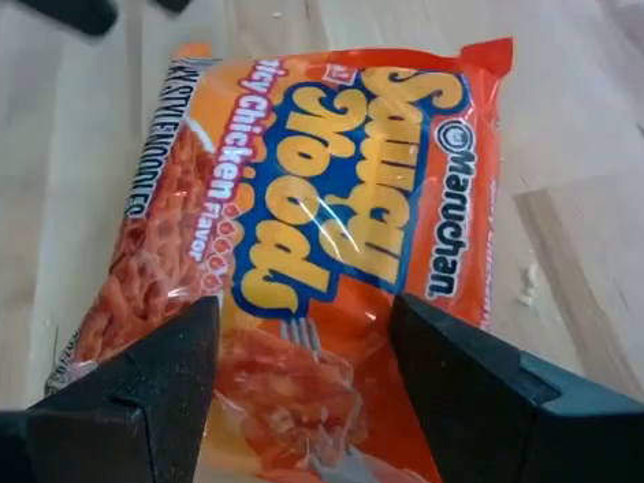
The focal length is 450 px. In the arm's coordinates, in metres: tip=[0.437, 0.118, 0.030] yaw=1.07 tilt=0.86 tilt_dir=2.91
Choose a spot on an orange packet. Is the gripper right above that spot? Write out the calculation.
Orange packet: pixel (305, 260)
Spot straight below the gripper: (319, 321)
Gap right in the picture ≈ -0.002 m
Gap up in the picture ≈ 0.015 m
Picture right, in the arm's axes = (cos(yaw), sin(yaw)) = (cos(1.07), sin(1.07)) = (0.480, 0.877)
Picture up, in the arm's axes = (-sin(yaw), cos(yaw)) = (-0.877, 0.480)
Move = gap right * picture right + gap up * picture up = -0.002 * (0.480, 0.877) + 0.015 * (-0.877, 0.480) = (-0.014, 0.005) m
New position = tip + move = (0.437, 0.118) + (-0.014, 0.005) = (0.423, 0.123) m
Distance to move = sqrt((-0.014)^2 + 0.005^2) = 0.015 m
Lined up (within 0.02 m)? 0.015 < 0.02, so yes
